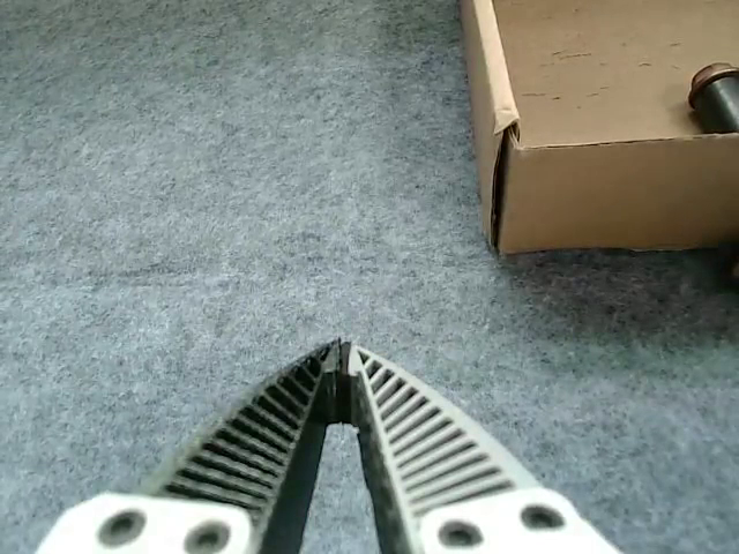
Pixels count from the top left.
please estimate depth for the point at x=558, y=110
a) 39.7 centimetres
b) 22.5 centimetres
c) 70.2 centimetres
b) 22.5 centimetres

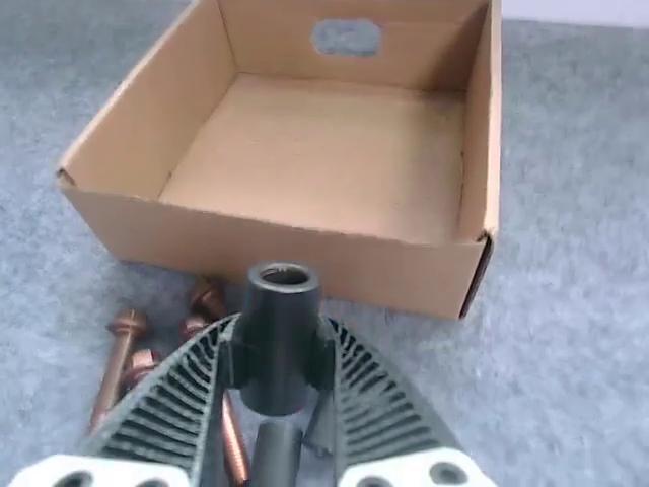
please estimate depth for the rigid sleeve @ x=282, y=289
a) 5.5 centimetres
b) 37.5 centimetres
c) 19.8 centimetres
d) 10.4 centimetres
d) 10.4 centimetres

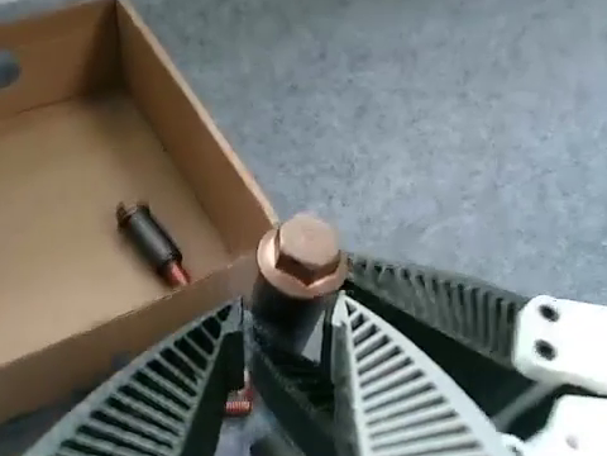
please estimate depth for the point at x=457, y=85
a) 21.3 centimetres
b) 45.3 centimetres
b) 45.3 centimetres

